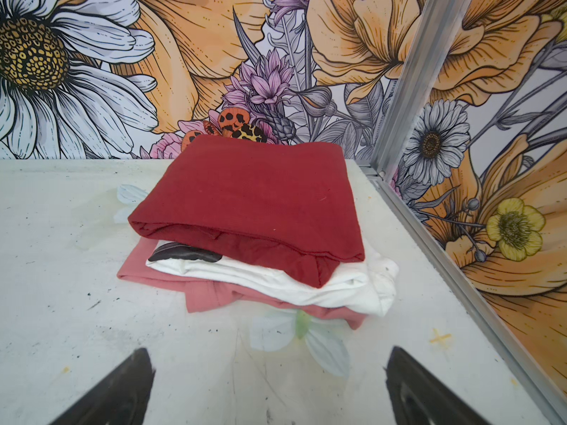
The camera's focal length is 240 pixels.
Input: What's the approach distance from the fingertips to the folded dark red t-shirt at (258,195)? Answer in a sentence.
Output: The forward offset of the folded dark red t-shirt at (258,195) from the gripper's fingertips along the approach axis is 6.9 in.
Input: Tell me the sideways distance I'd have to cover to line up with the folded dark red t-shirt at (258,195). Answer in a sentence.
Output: Taken left-right from the claw, the folded dark red t-shirt at (258,195) is located 0.3 in left.
